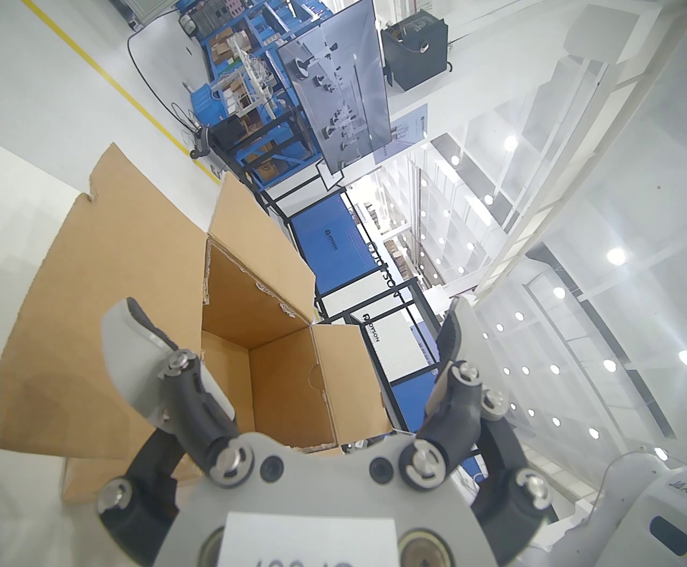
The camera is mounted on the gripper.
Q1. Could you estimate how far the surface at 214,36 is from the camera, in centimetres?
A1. 377.8 centimetres

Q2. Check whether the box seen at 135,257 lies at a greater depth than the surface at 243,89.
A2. no

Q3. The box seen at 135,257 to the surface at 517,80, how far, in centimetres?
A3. 486.8 centimetres

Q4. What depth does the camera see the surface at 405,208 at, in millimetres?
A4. 6634 millimetres

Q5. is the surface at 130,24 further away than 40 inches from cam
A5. yes

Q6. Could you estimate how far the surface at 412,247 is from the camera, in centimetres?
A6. 695.7 centimetres

